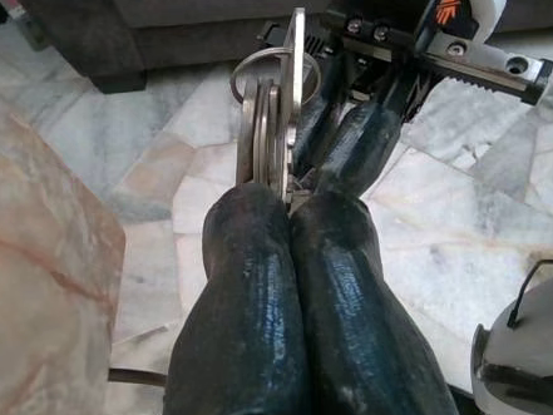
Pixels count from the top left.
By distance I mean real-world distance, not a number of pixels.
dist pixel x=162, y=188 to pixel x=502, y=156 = 73 cm.
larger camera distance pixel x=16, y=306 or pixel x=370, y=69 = Pixel x=16, y=306.
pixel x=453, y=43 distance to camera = 18 cm.
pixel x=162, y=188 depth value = 112 cm.
